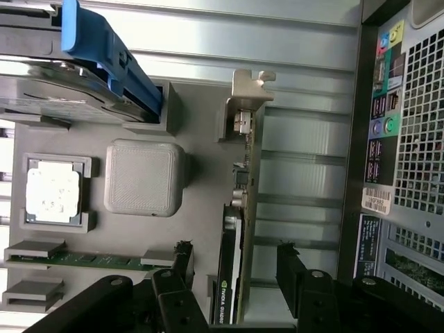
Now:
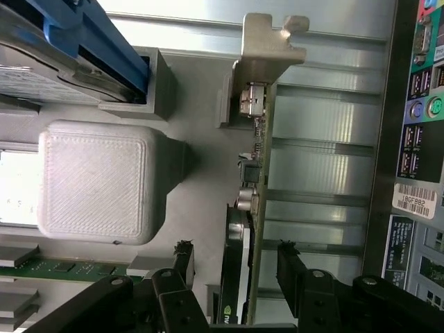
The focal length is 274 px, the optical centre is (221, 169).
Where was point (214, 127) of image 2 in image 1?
[213, 141]
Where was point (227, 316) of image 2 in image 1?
[224, 288]
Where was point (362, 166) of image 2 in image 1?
[336, 173]
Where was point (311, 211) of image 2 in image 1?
[295, 212]
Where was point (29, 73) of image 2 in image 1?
[83, 104]
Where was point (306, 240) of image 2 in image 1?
[292, 237]
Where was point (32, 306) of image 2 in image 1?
[58, 294]
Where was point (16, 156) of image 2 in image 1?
[50, 165]
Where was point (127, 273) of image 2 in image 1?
[141, 262]
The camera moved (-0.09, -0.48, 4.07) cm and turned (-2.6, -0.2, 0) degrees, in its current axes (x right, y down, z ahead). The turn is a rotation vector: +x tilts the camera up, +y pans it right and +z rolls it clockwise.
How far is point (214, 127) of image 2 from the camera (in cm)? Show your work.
Match in image 1: (213, 141)
Lens distortion: small
With the camera's turn undone = (213, 141) rotated by (2.6, 0.2, 0) degrees = (214, 128)
Parallax in y = 128 - 127 = 1 px, too small to triangulate
Depth by eye ~ 20.1 cm
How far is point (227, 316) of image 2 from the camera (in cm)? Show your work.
Match in image 1: (224, 288)
Lens distortion: small
With the camera's turn undone = (224, 288) rotated by (2.6, 0.2, 0) degrees = (225, 274)
Parallax in y = 274 - 316 = -42 px
Pixels from centre = 274 - 169 = 105 px
Depth = (focal length * move down - pixels from centre * move ahead) / parallax = (274 * (-0.48) - 105 * 4.07) / (-42) = (-131.52 - 427.35) / (-42) = -558.87 / (-42) = 13.3 cm
